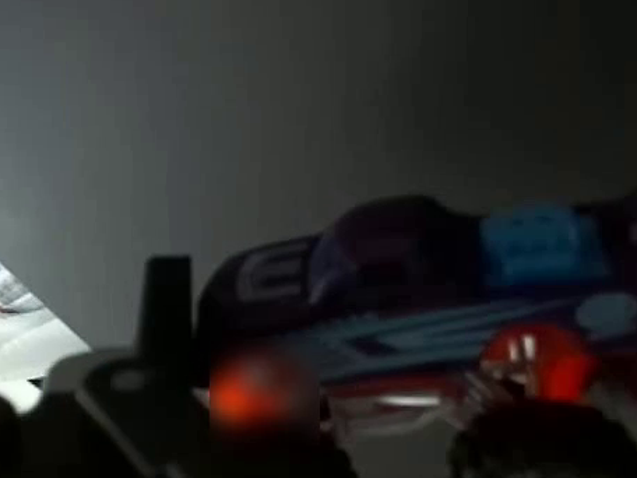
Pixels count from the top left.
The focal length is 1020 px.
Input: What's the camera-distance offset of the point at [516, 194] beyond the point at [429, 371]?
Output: 0.070 m
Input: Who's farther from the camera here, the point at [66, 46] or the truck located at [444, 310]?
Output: the point at [66, 46]
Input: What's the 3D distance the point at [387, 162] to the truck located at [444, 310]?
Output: 0.082 m
